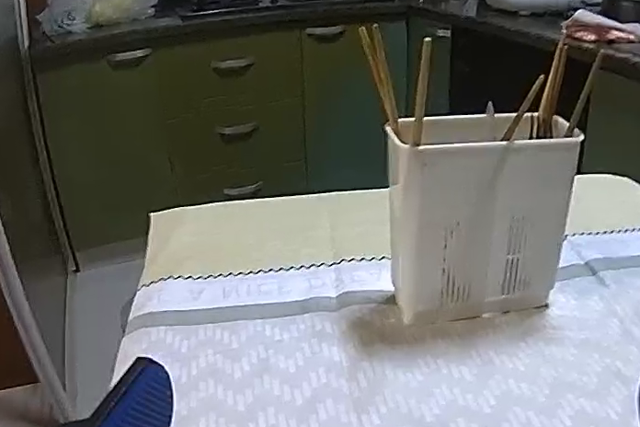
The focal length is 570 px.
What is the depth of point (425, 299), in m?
0.440
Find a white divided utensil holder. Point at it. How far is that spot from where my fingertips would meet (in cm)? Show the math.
Where the fingertips would meet: at (403, 355), depth: about 13.1 cm
White divided utensil holder: at (479, 210), depth: about 41.0 cm
Ahead = object depth - fingertip depth = 41.0 - 13.1 = 27.9 cm
Right of the fingertips: about 5.5 cm
Down from the fingertips: about -3.3 cm
Distance = sqrt(ahead^2 + right^2 + down^2) = sqrt(27.9^2 + 5.5^2 + (-3.3)^2) = 28.6 cm
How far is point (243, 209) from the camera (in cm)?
63.4
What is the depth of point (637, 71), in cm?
109.4
